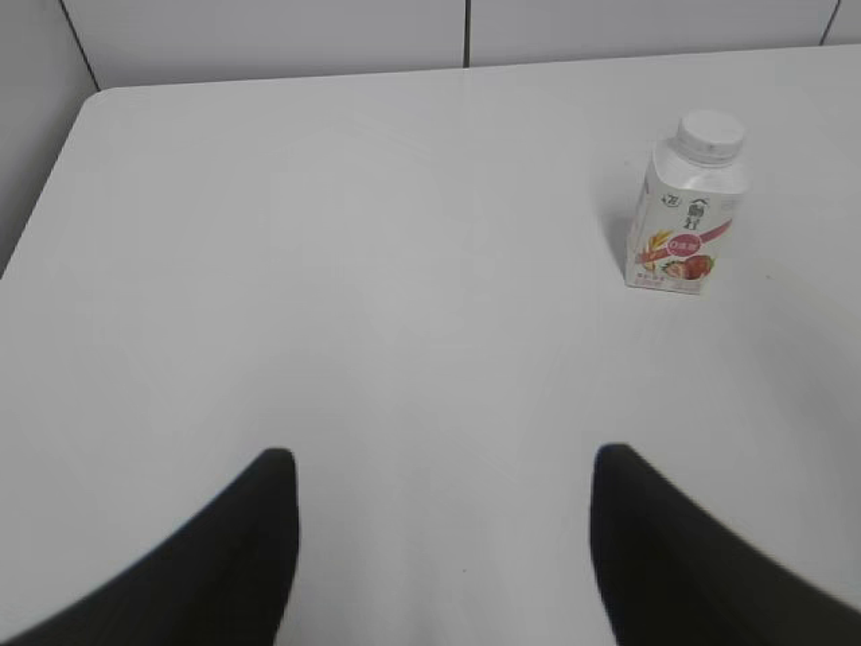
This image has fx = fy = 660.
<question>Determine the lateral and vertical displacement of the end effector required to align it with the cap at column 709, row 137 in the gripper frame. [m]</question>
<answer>right by 0.150; up by 0.028</answer>
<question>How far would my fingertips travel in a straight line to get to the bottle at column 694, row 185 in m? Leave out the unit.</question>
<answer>0.308</answer>
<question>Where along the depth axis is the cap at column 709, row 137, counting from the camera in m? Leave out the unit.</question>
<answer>0.370</answer>
